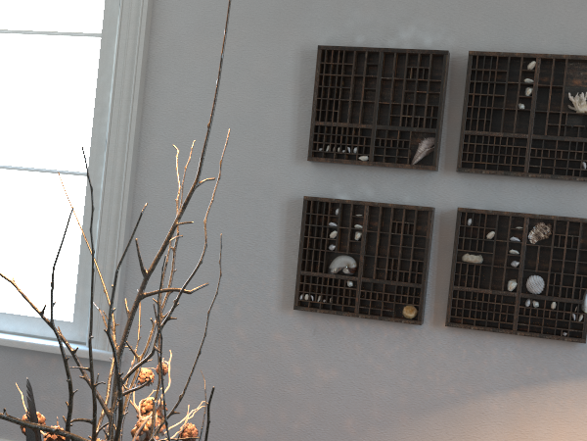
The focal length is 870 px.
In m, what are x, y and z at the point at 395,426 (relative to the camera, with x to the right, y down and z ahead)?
(0.37, 0.74, 3.08)

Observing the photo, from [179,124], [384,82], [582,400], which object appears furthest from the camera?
[179,124]

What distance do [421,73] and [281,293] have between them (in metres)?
0.94

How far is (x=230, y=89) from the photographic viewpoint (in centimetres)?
332

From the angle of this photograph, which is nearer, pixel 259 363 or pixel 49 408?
pixel 259 363

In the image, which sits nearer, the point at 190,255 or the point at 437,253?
the point at 437,253

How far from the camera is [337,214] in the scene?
311cm

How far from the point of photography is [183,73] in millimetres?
3379

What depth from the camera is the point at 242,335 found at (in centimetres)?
325

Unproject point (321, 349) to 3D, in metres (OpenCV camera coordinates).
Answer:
(0.10, 0.47, 3.17)

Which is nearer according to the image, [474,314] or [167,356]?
[474,314]

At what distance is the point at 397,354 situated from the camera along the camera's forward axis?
10.1 ft

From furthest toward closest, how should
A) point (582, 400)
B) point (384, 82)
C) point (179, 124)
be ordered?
point (179, 124), point (384, 82), point (582, 400)

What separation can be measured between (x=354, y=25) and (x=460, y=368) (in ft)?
4.24

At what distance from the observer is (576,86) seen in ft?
9.74

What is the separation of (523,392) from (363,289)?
2.17 feet

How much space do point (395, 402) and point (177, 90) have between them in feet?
4.72

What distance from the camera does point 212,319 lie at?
328 cm

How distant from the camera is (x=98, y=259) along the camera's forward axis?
11.2 feet

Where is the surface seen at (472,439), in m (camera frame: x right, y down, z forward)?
(0.63, 0.77, 3.00)

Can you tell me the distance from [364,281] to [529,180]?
0.67m

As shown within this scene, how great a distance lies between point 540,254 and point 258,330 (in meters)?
1.05

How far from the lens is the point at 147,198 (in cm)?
339
